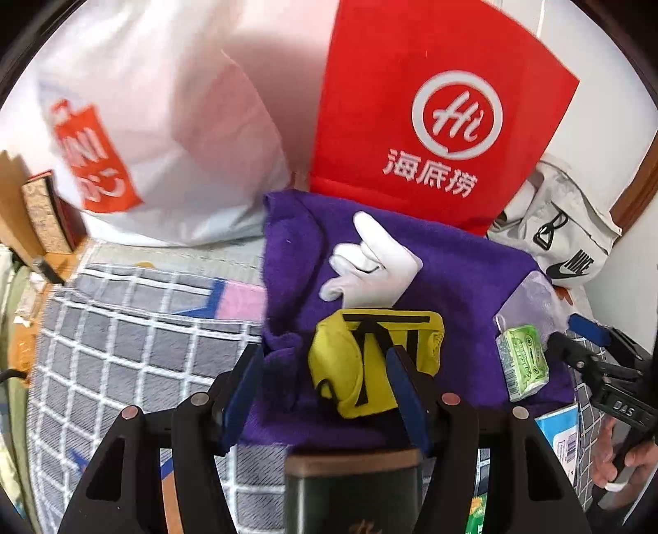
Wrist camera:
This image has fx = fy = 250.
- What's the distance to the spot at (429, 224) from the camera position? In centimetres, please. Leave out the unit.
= 25.0
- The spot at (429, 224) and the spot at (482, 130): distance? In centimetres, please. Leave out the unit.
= 11.9
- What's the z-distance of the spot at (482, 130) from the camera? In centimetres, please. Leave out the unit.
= 15.7
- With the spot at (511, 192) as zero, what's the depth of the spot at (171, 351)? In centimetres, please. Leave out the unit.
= -3.4
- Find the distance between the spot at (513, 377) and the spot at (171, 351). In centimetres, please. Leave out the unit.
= 31.7
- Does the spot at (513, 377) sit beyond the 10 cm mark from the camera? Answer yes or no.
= Yes.
